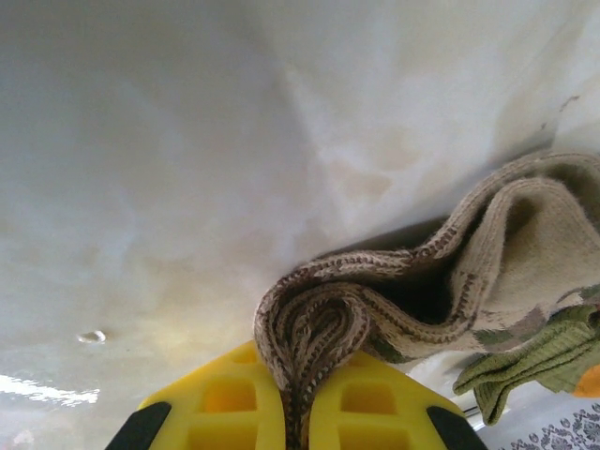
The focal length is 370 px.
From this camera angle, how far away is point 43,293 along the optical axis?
62mm

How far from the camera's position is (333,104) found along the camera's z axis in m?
0.054

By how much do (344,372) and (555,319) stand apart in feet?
0.534

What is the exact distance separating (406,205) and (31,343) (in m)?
0.080

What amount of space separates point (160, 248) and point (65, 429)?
7.6 centimetres

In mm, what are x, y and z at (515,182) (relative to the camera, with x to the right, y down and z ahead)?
(45, -9, 75)

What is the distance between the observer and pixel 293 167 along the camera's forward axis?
0.061 metres

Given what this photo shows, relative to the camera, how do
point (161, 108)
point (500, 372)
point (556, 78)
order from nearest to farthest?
1. point (161, 108)
2. point (556, 78)
3. point (500, 372)

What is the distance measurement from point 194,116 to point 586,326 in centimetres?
21.0

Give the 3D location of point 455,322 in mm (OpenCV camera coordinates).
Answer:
(36, 21, 83)

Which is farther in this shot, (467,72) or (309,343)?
(309,343)

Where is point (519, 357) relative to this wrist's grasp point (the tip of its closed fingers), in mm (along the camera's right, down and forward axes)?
(116, 32, 94)

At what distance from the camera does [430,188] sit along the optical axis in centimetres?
7.8

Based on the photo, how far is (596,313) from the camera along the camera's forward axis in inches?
7.56

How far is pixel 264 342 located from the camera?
78mm

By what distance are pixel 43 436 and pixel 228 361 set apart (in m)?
0.064

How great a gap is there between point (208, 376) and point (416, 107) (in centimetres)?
6.3

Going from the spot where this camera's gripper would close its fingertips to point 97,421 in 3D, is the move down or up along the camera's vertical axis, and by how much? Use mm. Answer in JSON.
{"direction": "down", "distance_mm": 21}

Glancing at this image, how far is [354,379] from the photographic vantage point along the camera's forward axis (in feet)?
0.236

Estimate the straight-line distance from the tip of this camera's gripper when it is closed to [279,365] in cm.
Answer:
1.9

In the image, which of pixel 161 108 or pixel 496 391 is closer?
pixel 161 108

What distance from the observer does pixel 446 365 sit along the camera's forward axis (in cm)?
19.5

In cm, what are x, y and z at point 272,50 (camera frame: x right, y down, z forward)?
(-0.3, -2.2, 4.6)

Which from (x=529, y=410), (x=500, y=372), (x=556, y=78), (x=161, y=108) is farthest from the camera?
(x=529, y=410)

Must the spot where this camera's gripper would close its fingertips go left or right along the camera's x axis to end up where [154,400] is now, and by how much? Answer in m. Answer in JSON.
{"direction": "left", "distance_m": 0.025}

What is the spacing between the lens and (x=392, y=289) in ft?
0.293

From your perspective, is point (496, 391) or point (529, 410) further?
point (529, 410)
